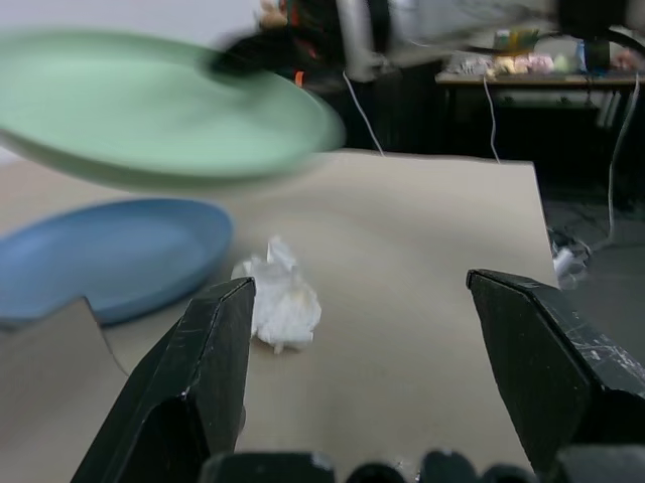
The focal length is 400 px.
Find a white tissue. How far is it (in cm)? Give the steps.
Pixel: (287, 307)
Endpoints: (251, 257), (303, 347)
Apparent size = √((303 − 251)² + (347 − 257)²) = 104 px
True size ≈ 6.9 cm
Depth = focal length × true size ÷ apparent size = 400 × 6.9 ÷ 104 = 26.5 cm
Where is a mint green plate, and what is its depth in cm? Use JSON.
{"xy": [111, 108], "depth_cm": 24.3}
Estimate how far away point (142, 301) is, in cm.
26.2
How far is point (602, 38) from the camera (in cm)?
22.4
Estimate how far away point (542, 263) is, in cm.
32.8
